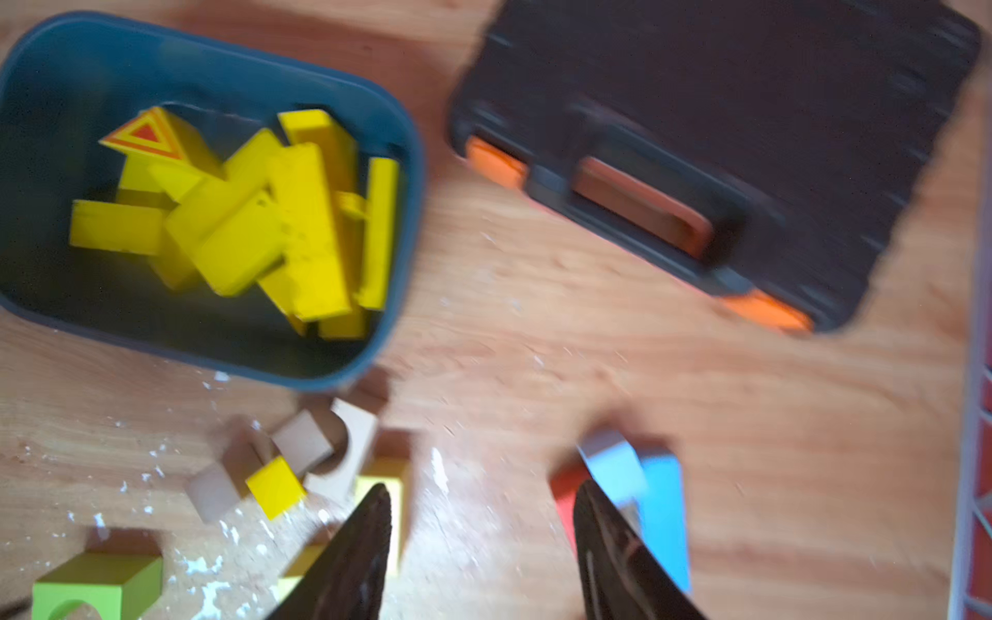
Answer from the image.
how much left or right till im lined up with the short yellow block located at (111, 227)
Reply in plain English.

Measured left/right from the fingertips, the short yellow block located at (111, 227) sits 25.2 cm left.

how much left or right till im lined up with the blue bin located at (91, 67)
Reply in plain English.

Measured left/right from the fingertips, the blue bin sits 25.6 cm left.

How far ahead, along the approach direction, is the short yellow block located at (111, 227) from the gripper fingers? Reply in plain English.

The approach depth from the fingertips to the short yellow block located at (111, 227) is about 16.3 cm.

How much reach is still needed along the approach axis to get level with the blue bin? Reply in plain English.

Looking down the gripper's axis, the fingertips are behind the blue bin by 19.6 cm.

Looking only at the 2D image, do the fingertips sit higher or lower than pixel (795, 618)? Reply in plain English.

In the 2D image, the fingertips appear higher than pixel (795, 618).

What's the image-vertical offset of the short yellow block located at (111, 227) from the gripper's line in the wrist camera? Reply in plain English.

In the wrist view, the vertical jog that puts the tool tip in line with the short yellow block located at (111, 227) is 2.7 cm up.

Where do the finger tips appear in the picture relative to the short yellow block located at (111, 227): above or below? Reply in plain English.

In the picture, the finger tips are below the short yellow block located at (111, 227).

